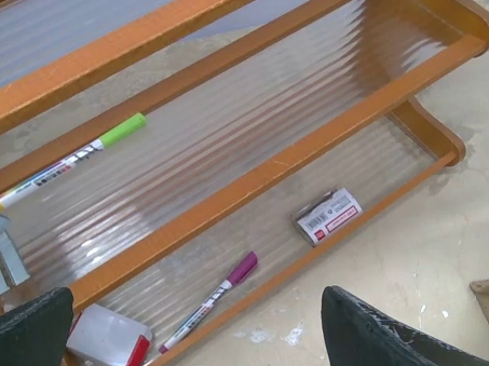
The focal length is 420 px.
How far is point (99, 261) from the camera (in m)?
0.332
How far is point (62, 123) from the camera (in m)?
0.572
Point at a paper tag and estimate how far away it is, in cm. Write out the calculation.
Location: (339, 208)
Endpoints: (304, 233), (353, 198)
Apparent span = √((353 − 304)² + (233 − 198)²) = 60 px
Physical span ≈ 7.0 cm
Depth = focal length × physical span ÷ apparent span = 420 × 7.0 ÷ 60 = 49.0 cm
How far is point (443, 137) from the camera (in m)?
0.480
